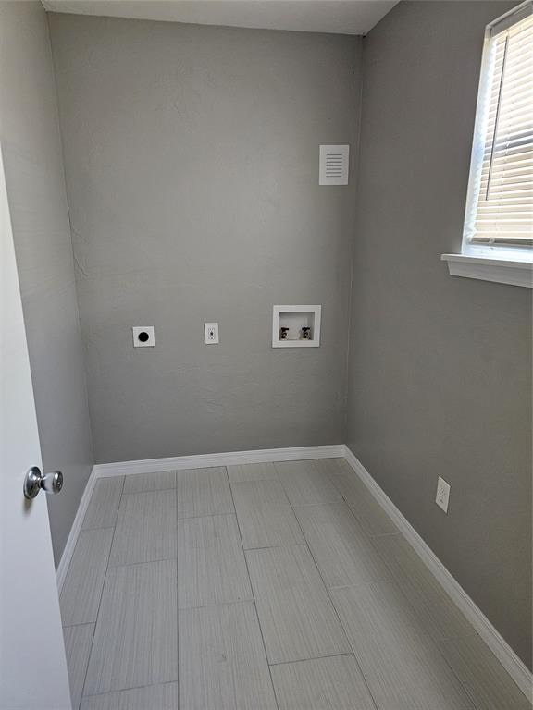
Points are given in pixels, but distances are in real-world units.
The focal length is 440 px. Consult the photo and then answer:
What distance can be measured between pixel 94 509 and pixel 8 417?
5.30 ft

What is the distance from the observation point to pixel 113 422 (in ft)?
8.12

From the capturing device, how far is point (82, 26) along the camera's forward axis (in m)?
2.01

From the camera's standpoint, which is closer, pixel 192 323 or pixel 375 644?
pixel 375 644

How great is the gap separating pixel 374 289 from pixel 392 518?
3.75 feet

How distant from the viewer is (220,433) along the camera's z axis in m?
2.62

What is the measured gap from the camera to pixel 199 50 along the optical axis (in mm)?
2113

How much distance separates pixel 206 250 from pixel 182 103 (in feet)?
2.31

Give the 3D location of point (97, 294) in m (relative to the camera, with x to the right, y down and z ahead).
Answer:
(-0.88, -0.32, 2.30)

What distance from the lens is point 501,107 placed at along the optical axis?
4.54 ft

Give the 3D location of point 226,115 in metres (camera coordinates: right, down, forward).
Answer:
(-0.20, -1.20, 2.20)

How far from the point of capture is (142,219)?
7.38 feet

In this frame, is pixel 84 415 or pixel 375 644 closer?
pixel 375 644

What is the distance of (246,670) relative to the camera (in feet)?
4.65

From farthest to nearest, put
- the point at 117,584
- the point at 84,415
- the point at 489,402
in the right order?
the point at 84,415 → the point at 117,584 → the point at 489,402

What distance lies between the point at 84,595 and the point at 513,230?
2001 millimetres

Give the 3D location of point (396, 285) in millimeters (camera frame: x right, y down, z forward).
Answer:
(606, -326, 2057)

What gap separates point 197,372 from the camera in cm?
250

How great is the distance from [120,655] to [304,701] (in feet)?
2.02

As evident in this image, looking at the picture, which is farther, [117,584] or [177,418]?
[177,418]

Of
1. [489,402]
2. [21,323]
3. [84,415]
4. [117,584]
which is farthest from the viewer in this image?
[84,415]

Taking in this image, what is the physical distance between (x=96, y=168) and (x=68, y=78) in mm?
399

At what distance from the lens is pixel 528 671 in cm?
133
